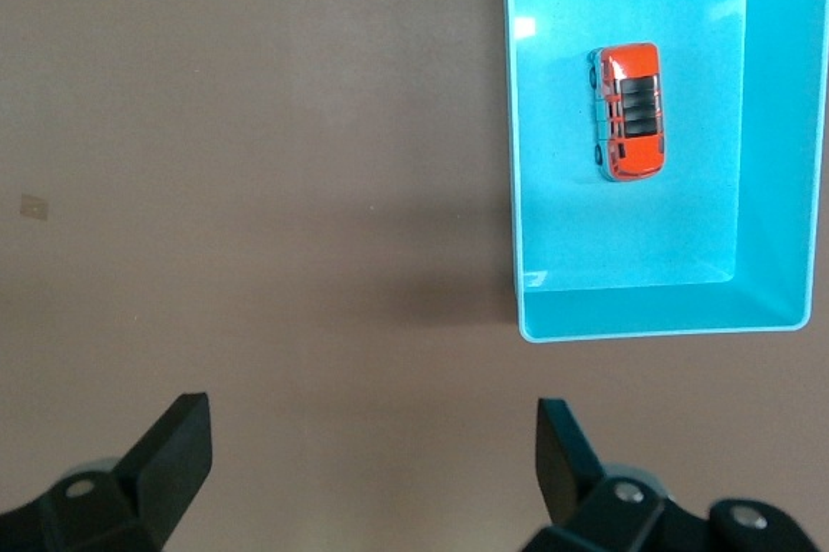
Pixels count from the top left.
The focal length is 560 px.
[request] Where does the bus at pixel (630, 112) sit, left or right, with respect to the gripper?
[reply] right
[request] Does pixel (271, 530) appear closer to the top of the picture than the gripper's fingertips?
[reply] No.
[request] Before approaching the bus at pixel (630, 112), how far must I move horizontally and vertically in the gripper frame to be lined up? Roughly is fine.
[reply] Shift 20 centimeters right and 11 centimeters up.
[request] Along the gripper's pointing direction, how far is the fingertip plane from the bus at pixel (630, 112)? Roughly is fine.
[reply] 32 centimeters along the approach axis.
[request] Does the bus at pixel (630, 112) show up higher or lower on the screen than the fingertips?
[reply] The bus at pixel (630, 112) is higher in the image.
